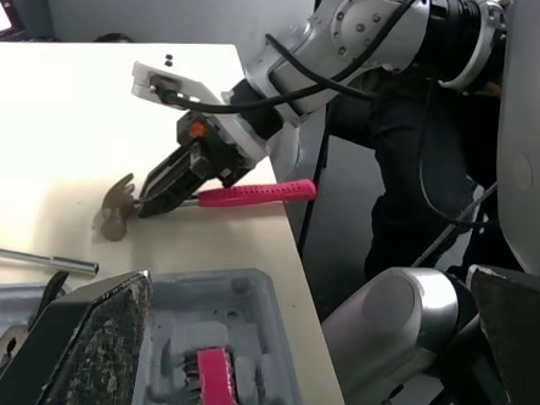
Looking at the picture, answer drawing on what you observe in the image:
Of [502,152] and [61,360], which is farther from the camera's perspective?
[502,152]

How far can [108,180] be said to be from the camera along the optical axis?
422 millimetres

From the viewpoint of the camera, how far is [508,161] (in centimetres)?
25.2

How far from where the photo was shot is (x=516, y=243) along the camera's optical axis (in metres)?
0.26

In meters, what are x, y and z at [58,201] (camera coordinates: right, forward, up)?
(-0.174, 0.394, 0.000)

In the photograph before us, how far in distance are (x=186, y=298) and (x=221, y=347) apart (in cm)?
5.5

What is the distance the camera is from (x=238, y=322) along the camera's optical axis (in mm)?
290

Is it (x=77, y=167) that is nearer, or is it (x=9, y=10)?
(x=77, y=167)

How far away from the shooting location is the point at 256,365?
0.868ft

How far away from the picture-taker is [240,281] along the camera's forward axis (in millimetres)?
314

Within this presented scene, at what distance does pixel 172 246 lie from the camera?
1.174ft

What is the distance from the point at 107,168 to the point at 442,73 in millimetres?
290

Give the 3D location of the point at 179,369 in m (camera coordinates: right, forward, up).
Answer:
(-0.050, 0.258, -0.093)

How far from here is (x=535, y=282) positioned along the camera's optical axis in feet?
0.27

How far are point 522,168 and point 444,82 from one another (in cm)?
14.1

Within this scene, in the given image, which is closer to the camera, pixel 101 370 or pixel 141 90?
pixel 101 370

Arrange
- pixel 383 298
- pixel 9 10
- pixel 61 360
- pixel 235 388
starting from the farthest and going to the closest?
pixel 9 10
pixel 383 298
pixel 235 388
pixel 61 360

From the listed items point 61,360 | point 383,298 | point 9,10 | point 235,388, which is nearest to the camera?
point 61,360

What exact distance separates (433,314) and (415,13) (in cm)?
22.5

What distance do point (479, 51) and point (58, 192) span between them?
34.1 cm

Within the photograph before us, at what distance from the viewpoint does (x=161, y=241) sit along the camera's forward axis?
0.36 meters

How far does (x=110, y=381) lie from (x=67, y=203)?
1.137ft

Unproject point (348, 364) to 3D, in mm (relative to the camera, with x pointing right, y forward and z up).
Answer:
(73, 435, -151)
